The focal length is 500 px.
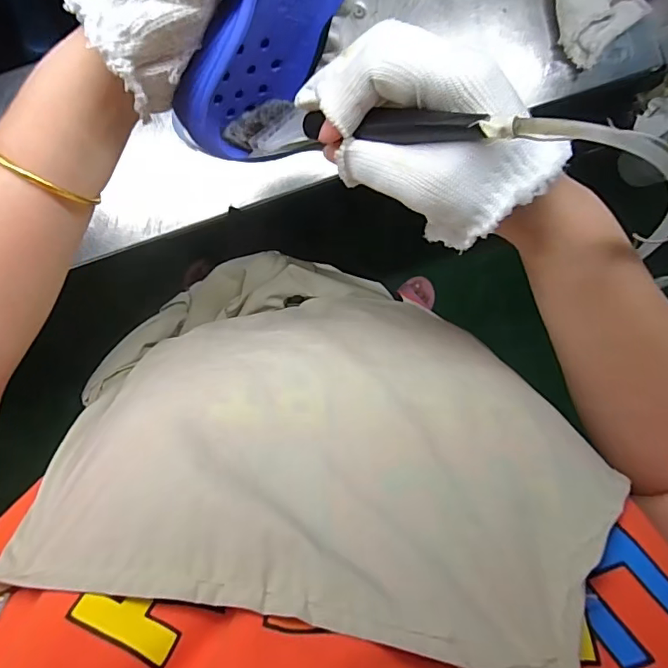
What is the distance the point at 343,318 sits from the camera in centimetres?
31.5

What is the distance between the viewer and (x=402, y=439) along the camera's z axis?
8.80 inches

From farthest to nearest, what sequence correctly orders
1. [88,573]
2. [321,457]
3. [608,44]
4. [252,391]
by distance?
[608,44], [252,391], [321,457], [88,573]

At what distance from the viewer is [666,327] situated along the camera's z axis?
27.6 cm

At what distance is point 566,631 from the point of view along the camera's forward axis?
172mm

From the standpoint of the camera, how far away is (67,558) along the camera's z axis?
0.175m

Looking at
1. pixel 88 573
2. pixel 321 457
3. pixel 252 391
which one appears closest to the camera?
pixel 88 573

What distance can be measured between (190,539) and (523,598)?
0.112 m

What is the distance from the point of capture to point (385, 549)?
0.617ft

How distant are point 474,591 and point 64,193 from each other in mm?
252

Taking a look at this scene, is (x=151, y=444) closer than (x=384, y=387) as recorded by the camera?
Yes

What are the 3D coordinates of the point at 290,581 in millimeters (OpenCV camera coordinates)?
(-15, 78, 172)

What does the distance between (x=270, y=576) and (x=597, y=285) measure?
19.5cm

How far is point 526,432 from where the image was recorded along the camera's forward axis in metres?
0.231

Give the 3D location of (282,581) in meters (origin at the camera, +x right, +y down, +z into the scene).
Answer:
(-0.017, 0.078, 0.171)

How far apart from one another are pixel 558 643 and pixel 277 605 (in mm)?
86

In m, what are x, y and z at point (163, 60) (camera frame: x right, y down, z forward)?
(-0.082, -0.131, 0.221)

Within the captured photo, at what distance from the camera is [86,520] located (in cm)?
18.7

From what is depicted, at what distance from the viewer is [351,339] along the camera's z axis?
0.923 ft

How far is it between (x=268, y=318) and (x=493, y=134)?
6.92 inches

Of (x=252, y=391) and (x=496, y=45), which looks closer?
(x=252, y=391)

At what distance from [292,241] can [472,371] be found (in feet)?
3.519

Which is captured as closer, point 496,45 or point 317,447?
point 317,447
